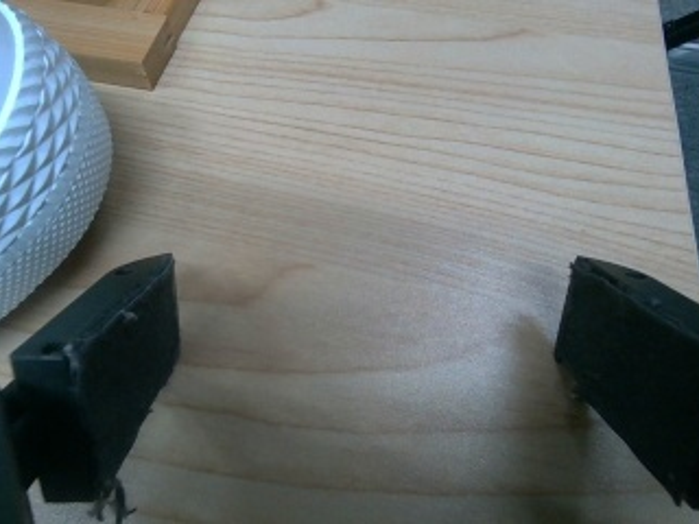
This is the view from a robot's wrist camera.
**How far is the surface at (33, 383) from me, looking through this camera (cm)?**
About 5.8 cm.

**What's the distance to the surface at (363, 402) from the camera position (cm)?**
About 9.9 cm.

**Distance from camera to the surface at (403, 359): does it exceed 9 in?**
No.

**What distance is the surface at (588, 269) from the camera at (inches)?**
About 3.3 in.

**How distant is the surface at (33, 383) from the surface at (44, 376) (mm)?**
About 2 mm.

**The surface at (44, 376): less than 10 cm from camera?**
Yes.

